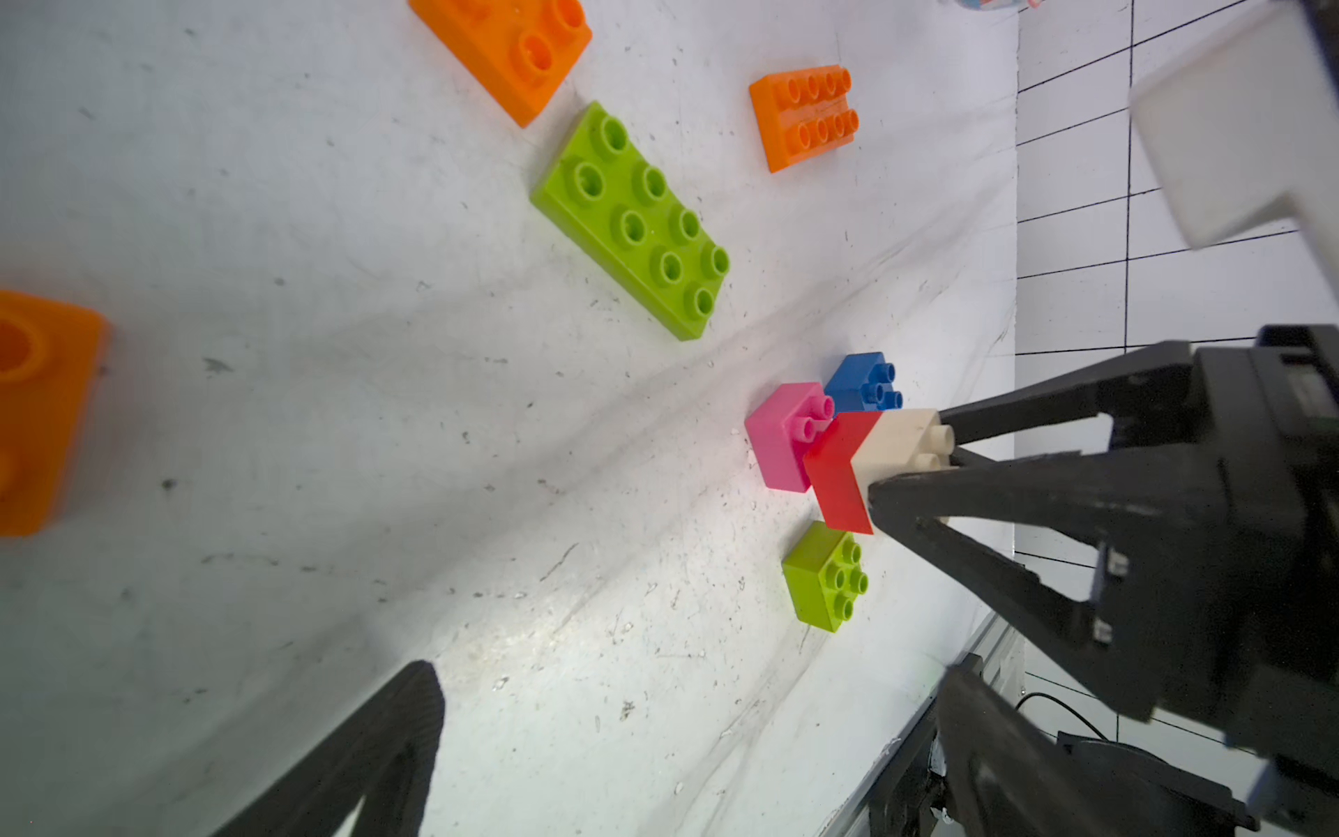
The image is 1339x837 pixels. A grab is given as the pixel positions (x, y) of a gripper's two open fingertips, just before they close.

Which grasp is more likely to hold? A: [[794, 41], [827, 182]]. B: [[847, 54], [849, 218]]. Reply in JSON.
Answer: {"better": "A", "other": "slips"}

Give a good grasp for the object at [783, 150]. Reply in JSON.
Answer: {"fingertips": [[790, 43], [819, 184]]}

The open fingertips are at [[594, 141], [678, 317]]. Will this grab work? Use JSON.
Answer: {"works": false, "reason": "too_narrow"}

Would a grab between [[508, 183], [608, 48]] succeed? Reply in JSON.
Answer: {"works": false, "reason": "slips"}

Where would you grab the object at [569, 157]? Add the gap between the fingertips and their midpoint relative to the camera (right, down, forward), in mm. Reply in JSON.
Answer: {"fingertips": [[605, 313], [671, 168]], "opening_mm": 54, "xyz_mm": [-16, -53, 145]}

